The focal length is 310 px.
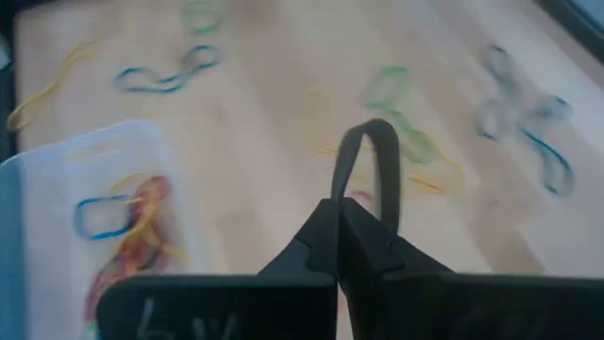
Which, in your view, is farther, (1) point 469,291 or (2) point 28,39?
(2) point 28,39

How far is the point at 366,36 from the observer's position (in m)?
0.429

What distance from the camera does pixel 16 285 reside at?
282 millimetres

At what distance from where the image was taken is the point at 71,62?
0.397m

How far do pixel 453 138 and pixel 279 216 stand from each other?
0.729 ft

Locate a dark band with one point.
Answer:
(366, 161)

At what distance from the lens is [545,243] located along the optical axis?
309 millimetres

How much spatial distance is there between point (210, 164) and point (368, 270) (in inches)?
11.75

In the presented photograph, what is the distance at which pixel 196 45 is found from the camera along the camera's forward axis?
0.414 m

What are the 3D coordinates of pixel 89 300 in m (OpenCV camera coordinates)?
(-0.194, 0.120, 0.278)

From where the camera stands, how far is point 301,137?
1.172 feet

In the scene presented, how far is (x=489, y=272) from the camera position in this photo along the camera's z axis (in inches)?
11.78

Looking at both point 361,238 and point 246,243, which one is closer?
point 361,238

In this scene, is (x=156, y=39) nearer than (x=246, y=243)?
No

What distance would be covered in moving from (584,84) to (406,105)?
24.3 cm

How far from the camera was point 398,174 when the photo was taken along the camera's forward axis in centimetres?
33.9

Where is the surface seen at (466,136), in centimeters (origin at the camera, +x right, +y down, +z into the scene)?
(19.5, -3.9, 36.1)

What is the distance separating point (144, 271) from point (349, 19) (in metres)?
0.411
